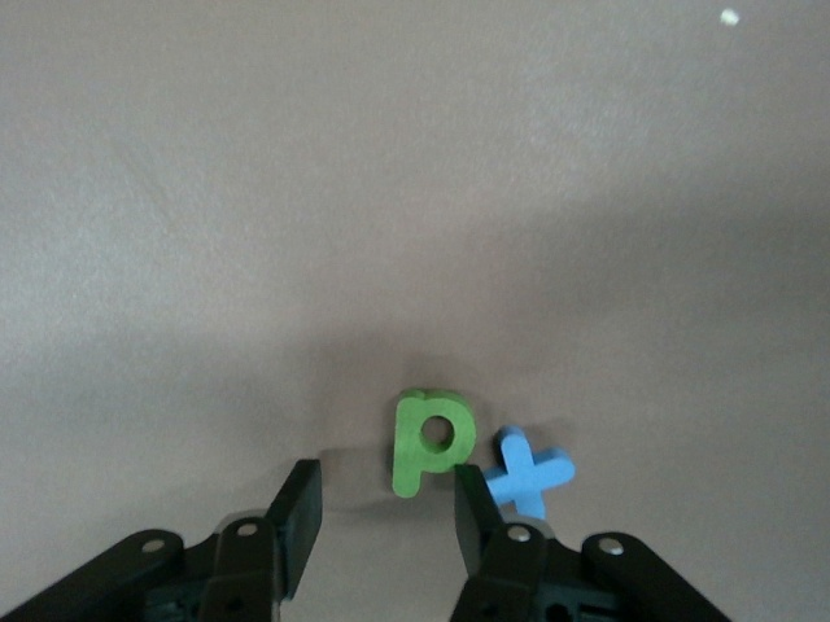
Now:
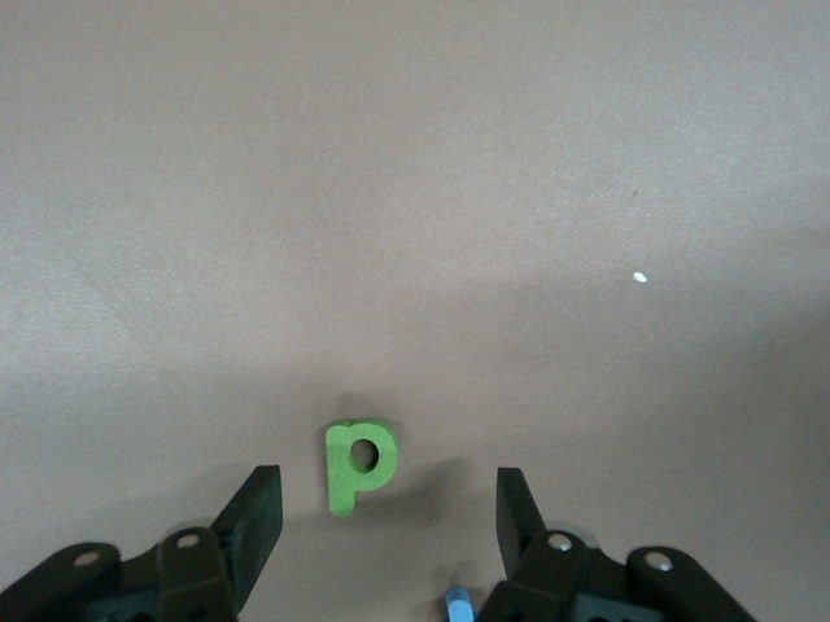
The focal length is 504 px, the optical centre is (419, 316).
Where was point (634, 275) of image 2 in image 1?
[719, 15]
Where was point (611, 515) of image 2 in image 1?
[696, 328]
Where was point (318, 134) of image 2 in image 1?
out of view
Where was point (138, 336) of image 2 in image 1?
[118, 151]
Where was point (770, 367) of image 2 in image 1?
out of view
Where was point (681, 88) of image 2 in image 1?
out of view
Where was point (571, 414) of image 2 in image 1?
[641, 205]
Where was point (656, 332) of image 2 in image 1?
[750, 90]
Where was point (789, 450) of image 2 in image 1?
out of view
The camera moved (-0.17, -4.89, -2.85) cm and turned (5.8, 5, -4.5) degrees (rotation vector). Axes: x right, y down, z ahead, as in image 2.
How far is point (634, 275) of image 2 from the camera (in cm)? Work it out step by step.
Match in image 1: (719, 15)
Lens distortion: small
With the camera's turn undone = (719, 15) rotated by (-5.8, -5, 4.5) degrees = (668, 112)
Parallax in y = 112 - 275 = -163 px
Pixels from centre = 112 - 316 = -204 px
Depth = (focal length * move down - pixels from centre * move ahead) / parallax = (504 * (-4.89) - (-204) * (-2.85)) / (-163) = (-2464.56 - 581.4) / (-163) = -3045.96 / (-163) = 18.7 cm
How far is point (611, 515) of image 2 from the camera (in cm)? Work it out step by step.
Match in image 1: (696, 328)
Lens distortion: small
With the camera's turn undone = (696, 328) rotated by (-5.8, -5, 4.5) degrees = (640, 397)
Parallax in y = 397 - 515 = -118 px
Pixels from centre = 397 - 316 = 81 px
Depth = (focal length * move down - pixels from centre * move ahead) / parallax = (504 * (-4.89) - 81 * (-2.85)) / (-118) = (-2464.56 - (-230.85)) / (-118) = -2233.71 / (-118) = 18.9 cm
